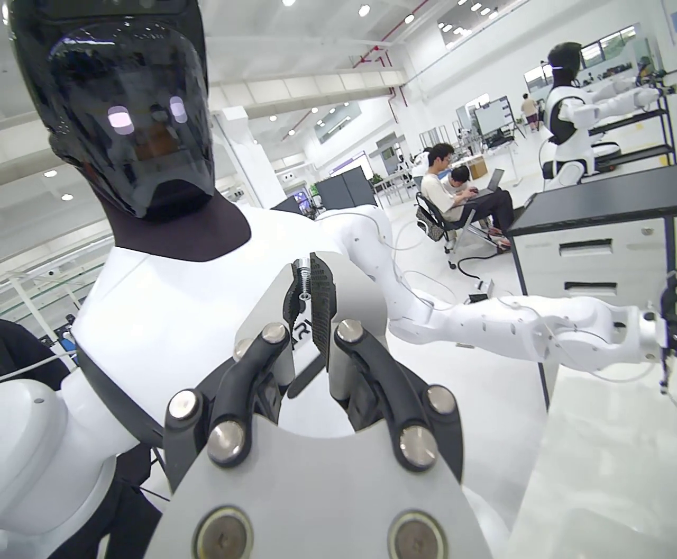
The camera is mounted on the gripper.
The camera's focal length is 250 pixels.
[request] Which would the camera see as farther away: the surface at [309, 69] or the surface at [440, 415]?
[reply] the surface at [309, 69]
[request] camera to the surface at [578, 188] longer than camera to the surface at [316, 17]? Yes or no?
[reply] no
[request] The surface at [585, 117] or the surface at [339, 52], which one's closer?
[reply] the surface at [585, 117]
[request] Based on this photo, what's the distance between the surface at [148, 271] and the surface at [585, 117]?
[reply] 182.8 centimetres
